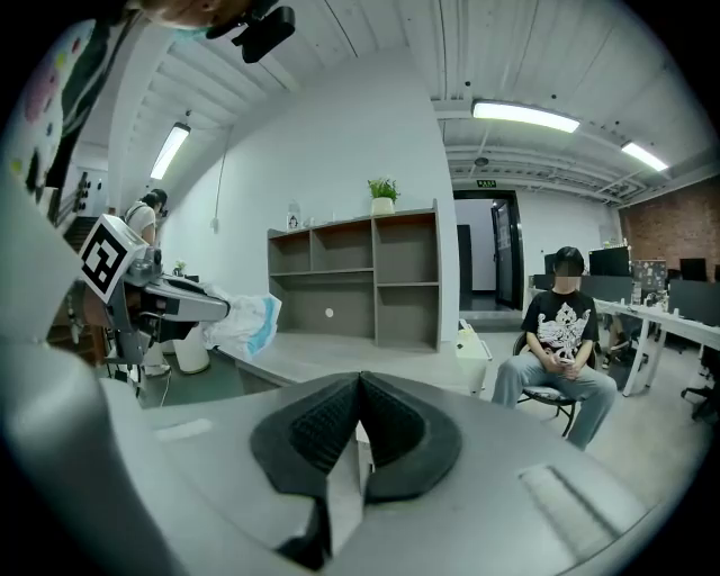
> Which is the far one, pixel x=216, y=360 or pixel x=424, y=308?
pixel x=216, y=360
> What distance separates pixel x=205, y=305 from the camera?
0.161 m
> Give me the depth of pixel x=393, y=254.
0.780 m
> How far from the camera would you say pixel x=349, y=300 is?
0.878 m
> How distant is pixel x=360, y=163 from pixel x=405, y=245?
0.515 m
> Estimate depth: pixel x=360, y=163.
0.799 m
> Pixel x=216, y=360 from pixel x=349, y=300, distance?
1.485 m
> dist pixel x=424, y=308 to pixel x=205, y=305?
0.759 m
